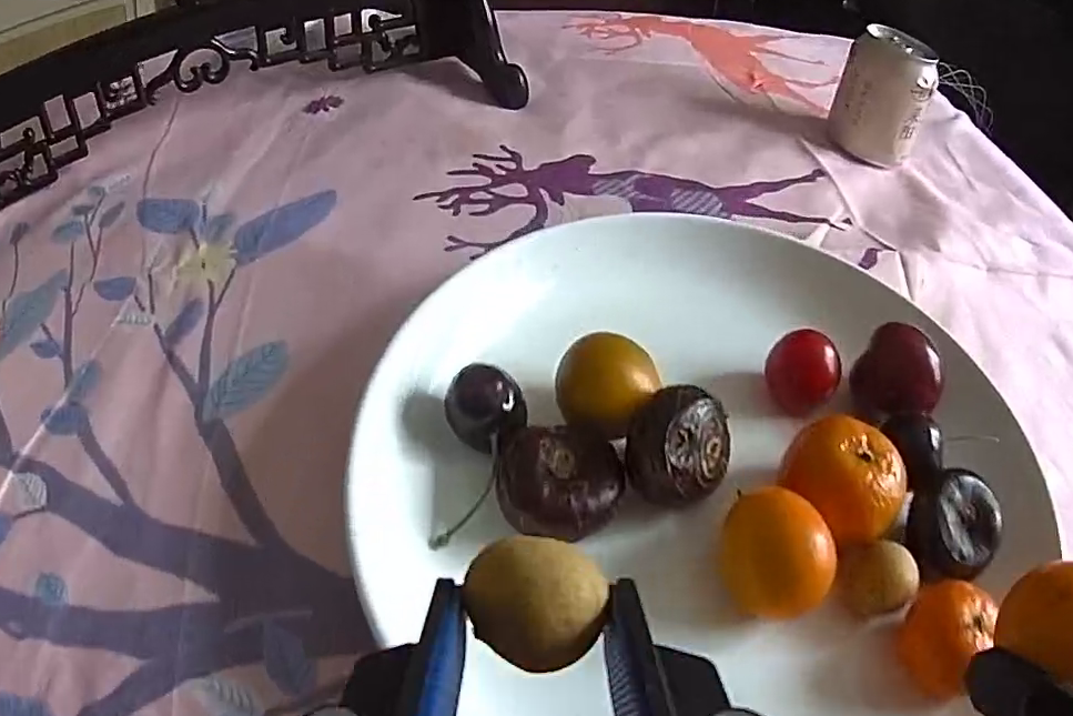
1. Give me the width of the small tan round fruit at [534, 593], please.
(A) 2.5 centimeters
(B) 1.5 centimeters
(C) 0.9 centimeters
(A) 2.5 centimeters
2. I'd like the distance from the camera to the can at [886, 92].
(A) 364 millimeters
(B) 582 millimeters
(A) 364 millimeters
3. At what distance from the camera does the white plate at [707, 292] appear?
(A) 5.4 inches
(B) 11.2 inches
(B) 11.2 inches
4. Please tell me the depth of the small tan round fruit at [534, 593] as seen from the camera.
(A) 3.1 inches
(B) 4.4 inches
(B) 4.4 inches
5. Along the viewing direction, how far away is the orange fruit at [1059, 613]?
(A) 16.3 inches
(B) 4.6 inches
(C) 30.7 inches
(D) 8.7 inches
(B) 4.6 inches
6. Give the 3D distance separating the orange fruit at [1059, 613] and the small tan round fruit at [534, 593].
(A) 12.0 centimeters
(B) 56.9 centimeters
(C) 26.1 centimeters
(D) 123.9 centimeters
(A) 12.0 centimeters
